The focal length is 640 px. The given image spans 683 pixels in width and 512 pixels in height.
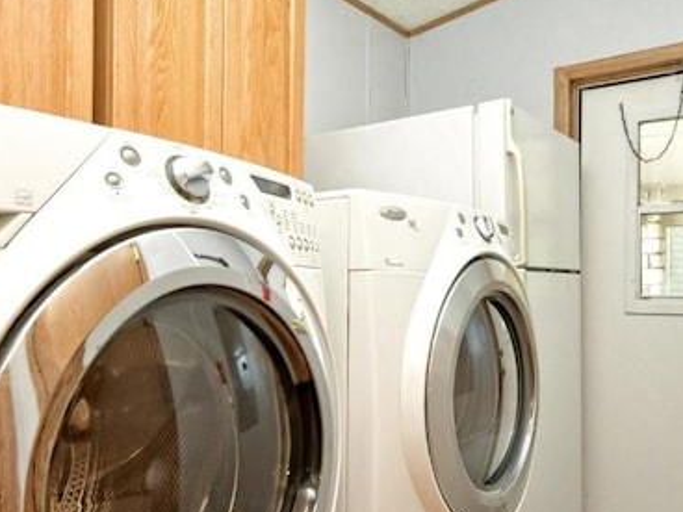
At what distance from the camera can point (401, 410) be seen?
1155mm

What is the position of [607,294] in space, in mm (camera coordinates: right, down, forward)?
(983, 143, 2351)

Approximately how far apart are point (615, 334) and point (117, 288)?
2094mm

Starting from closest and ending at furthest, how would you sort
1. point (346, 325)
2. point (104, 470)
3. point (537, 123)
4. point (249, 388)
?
point (104, 470), point (249, 388), point (346, 325), point (537, 123)

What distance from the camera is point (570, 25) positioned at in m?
2.44

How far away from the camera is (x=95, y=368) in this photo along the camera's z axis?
688 mm

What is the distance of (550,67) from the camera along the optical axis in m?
2.48

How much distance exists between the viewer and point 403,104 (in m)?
2.84

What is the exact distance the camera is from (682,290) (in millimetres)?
2229

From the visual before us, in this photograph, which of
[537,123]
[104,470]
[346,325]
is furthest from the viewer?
[537,123]

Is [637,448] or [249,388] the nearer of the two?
[249,388]

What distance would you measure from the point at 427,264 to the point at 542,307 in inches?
33.0

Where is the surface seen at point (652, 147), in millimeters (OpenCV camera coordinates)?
(1119, -387, 2314)

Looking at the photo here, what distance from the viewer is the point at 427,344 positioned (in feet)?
3.85

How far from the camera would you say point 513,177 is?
1758mm

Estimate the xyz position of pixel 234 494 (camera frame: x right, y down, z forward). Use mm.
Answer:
(-146, 328, 869)

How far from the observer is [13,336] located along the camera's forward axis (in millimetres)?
595

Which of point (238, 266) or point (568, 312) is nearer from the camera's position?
point (238, 266)

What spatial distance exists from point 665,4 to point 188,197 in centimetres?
213

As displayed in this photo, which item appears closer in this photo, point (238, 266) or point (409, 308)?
point (238, 266)

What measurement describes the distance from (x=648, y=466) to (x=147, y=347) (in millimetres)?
2089

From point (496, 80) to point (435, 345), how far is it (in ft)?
5.72

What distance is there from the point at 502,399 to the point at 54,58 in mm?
1145
